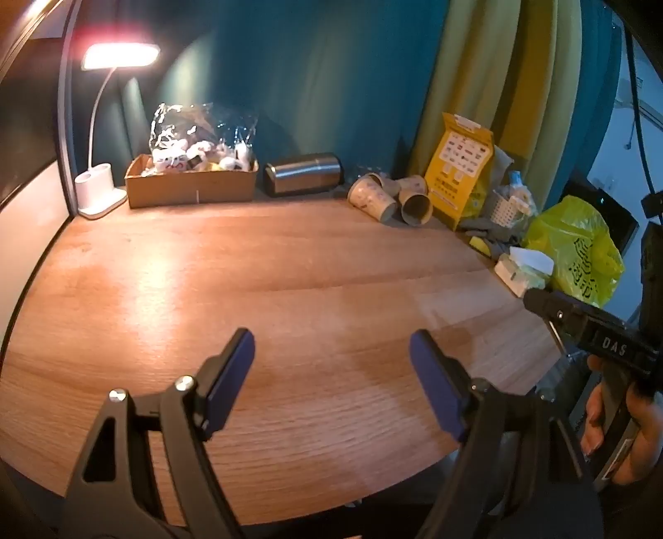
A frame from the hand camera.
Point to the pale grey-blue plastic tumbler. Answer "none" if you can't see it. none
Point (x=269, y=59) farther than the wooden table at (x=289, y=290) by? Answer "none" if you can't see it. Roughly 54 millimeters.
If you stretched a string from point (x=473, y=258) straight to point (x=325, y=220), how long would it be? roughly 303 millimeters
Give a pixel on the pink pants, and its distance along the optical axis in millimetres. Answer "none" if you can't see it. none
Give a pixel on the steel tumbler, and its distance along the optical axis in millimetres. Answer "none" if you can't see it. (x=302, y=178), 463 millimeters
